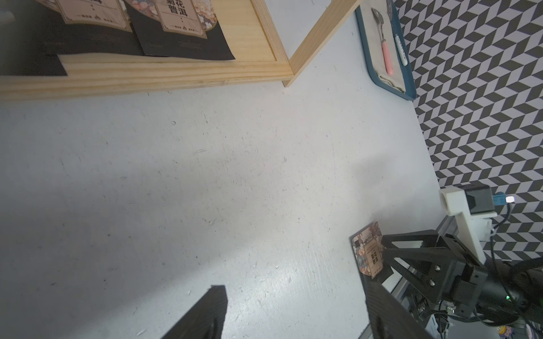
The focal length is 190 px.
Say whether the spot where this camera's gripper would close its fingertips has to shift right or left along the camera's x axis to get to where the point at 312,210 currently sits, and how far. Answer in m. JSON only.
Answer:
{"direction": "right", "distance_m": 0.035}

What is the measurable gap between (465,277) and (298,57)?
1.033 feet

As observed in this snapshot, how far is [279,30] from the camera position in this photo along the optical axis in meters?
0.289

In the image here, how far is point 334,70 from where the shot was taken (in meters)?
0.359

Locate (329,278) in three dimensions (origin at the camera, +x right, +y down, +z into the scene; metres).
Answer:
(0.056, 0.120, 0.254)

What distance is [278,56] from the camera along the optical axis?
24.7cm

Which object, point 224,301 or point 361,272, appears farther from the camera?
point 361,272

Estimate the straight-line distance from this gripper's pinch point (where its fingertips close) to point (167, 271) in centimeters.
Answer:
11.8

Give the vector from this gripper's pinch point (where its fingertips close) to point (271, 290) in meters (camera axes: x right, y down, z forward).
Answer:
(-0.018, 0.059, 0.110)

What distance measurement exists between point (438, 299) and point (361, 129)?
0.894 feet

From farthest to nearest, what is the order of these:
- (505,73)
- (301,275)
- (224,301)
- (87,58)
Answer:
(505,73) → (301,275) → (87,58) → (224,301)

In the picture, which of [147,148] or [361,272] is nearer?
[147,148]

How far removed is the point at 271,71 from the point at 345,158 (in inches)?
6.89

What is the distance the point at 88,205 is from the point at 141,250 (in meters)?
0.047

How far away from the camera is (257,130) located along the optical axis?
0.234 meters

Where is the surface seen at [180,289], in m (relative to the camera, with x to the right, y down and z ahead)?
(-0.091, 0.085, 0.159)

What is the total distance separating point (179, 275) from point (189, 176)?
0.265 ft

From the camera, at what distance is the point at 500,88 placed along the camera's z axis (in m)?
0.473

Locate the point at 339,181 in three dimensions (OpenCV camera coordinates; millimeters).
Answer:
(83, -1, 304)

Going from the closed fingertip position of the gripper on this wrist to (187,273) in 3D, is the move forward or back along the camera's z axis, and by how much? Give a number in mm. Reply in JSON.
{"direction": "forward", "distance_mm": 69}

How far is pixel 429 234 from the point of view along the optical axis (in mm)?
280

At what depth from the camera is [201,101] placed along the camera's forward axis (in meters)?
0.200

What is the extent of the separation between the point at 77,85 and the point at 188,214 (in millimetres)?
116

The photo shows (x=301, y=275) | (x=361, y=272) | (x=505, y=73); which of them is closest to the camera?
(x=301, y=275)

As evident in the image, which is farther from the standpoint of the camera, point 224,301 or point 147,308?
point 147,308

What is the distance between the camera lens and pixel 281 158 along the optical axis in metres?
0.247

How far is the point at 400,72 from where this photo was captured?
1.649ft
